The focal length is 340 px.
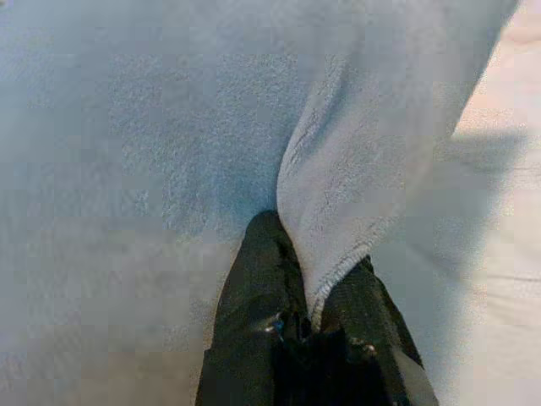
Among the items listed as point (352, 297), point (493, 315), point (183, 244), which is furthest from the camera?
point (493, 315)

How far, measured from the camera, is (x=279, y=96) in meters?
0.094

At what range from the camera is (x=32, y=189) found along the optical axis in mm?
80

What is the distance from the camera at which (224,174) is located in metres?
0.094

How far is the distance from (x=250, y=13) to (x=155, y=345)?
0.087 meters

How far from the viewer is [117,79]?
0.296 ft

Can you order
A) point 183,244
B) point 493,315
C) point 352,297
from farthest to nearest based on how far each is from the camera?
point 493,315 → point 183,244 → point 352,297

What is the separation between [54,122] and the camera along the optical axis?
85mm

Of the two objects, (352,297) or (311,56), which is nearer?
(352,297)

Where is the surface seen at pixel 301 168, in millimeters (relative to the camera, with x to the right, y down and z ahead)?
(8, -8, 89)

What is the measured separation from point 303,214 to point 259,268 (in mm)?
19

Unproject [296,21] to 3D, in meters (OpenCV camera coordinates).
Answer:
(0.008, -0.049, 0.094)

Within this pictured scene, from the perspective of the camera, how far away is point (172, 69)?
9.2 cm

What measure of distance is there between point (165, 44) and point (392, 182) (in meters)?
0.068

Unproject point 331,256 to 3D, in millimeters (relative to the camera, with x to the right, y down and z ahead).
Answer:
(13, 11, 69)

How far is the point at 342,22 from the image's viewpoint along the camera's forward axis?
95 mm

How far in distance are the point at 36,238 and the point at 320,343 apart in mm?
65

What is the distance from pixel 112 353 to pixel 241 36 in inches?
3.30

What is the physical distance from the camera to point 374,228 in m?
0.071

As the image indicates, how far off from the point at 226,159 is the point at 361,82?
0.041 metres

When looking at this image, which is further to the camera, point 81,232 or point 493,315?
point 493,315

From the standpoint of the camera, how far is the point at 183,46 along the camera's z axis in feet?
0.305
